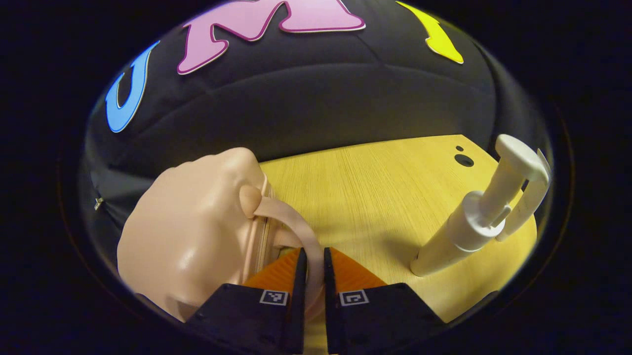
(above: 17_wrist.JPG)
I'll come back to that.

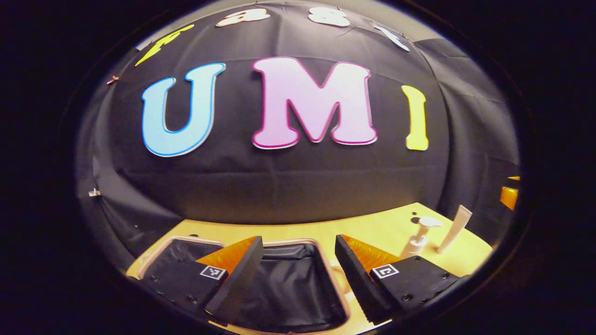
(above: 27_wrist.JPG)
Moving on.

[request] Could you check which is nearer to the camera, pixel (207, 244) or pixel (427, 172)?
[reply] pixel (207, 244)
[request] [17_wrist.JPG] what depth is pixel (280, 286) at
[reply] 76 mm
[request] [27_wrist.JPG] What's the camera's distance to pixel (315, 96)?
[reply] 353 mm
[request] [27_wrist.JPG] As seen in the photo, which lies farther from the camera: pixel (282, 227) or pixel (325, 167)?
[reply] pixel (282, 227)
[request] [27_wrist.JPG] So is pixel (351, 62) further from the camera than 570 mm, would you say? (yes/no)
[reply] no
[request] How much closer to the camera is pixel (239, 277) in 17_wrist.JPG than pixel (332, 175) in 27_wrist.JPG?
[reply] 333 mm
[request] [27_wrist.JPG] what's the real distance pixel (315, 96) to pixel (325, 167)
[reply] 226 mm
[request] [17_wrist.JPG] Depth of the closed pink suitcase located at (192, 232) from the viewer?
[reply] 92 mm
